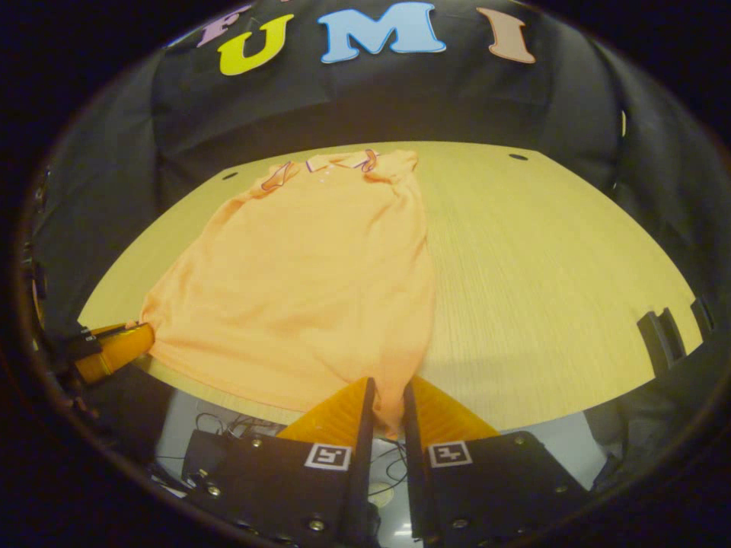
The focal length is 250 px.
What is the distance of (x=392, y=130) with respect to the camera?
0.595 metres

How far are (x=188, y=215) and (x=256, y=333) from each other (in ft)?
1.496

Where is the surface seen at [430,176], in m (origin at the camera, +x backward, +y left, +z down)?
(-0.374, -0.107, -0.188)

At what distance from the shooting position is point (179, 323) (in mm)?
186

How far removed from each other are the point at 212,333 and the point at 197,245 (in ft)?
0.595

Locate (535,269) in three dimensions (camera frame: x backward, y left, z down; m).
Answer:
(-0.191, -0.161, -0.007)

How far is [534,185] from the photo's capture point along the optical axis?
0.331m

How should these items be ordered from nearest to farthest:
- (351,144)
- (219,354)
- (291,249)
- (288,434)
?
(288,434) < (219,354) < (291,249) < (351,144)

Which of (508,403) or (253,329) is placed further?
(253,329)

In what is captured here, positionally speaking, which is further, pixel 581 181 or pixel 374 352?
pixel 581 181

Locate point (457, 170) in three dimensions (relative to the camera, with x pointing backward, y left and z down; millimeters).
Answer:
(-395, -167, -223)

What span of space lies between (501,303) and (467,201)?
0.624ft

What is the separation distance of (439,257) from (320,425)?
18.6 centimetres

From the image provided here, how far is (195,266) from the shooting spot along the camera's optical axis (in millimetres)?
255

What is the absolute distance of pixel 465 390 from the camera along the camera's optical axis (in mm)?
126

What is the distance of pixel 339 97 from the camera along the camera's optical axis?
0.517 metres

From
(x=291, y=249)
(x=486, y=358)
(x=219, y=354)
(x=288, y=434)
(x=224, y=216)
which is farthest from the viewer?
(x=224, y=216)

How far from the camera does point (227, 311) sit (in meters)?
0.196

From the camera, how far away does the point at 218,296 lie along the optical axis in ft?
0.701

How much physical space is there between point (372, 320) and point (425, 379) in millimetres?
62

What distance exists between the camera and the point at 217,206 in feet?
1.378

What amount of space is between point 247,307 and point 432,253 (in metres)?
0.181

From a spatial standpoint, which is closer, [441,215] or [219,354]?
[219,354]
